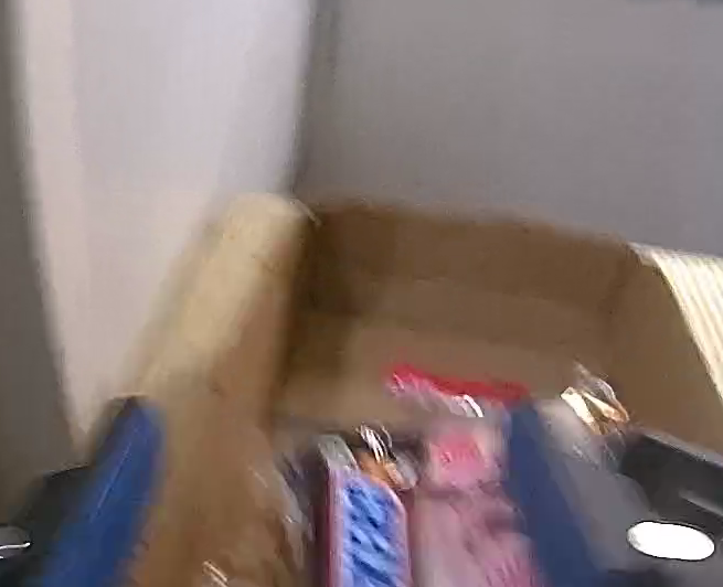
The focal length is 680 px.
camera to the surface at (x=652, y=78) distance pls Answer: approximately 743 mm
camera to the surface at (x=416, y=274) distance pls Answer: approximately 317 mm
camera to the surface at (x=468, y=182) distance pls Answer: approximately 842 mm
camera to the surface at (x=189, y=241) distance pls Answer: approximately 380 mm
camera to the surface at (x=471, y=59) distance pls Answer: approximately 753 mm
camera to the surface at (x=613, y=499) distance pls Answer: approximately 89 mm
